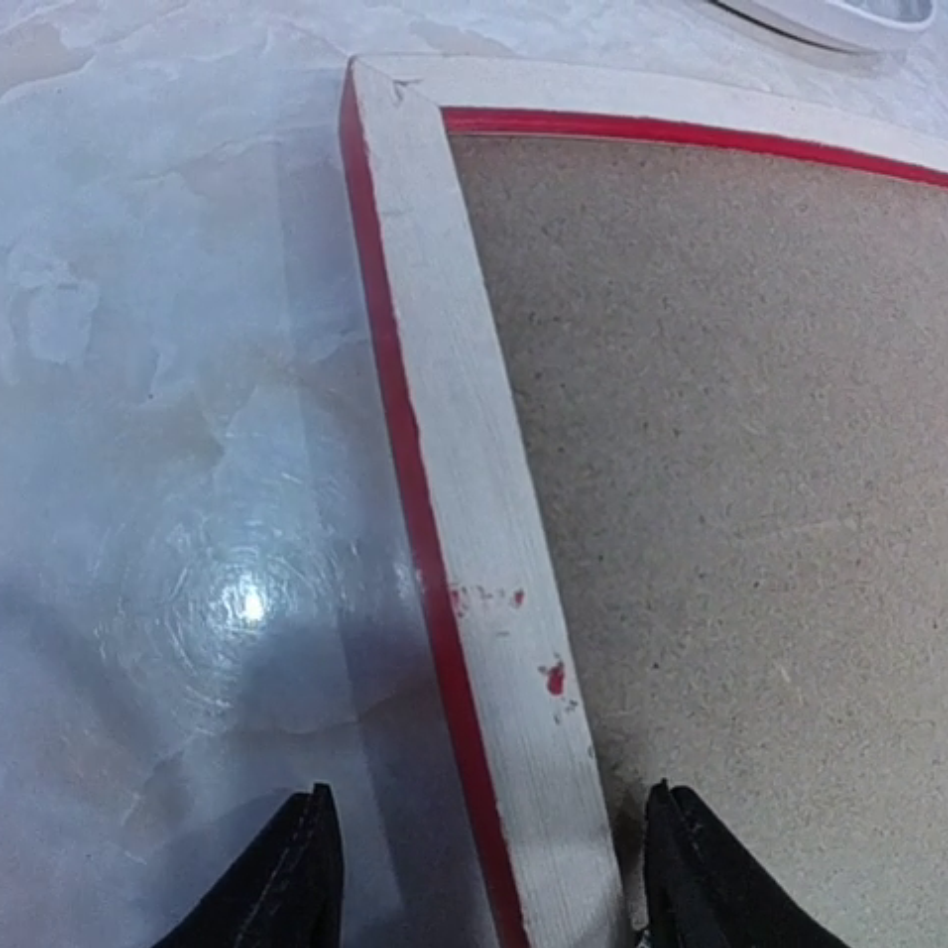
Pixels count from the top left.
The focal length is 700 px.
(1) Work out how the tool tip must move in its own frame to touch the plain brown cardboard backing board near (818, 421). I need it in millimetres. Digits only. Use signs: + is right and down and forward.
Solution: [69, -39, 63]
